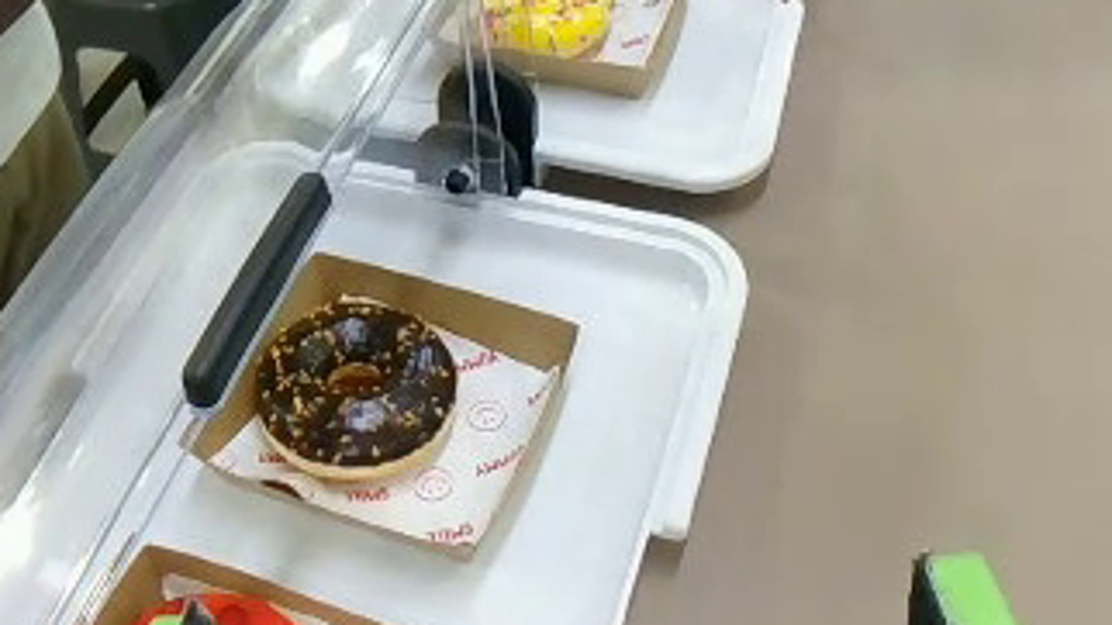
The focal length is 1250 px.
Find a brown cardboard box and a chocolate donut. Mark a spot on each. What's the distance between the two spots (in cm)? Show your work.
Brown cardboard box: pixel (509, 329), depth ~ 59.4 cm
Chocolate donut: pixel (357, 381), depth ~ 56.4 cm
Offset across the image ~ 7.3 cm
Depth offset = 59.4 - 56.4 = 3.0 cm
Distance = sqrt(offset across the image**2 + depth offset**2) = sqrt(7.3**2 + 3.0**2) = 7.9 cm
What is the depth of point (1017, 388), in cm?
58.0
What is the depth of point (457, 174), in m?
0.64
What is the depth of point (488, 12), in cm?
73.4
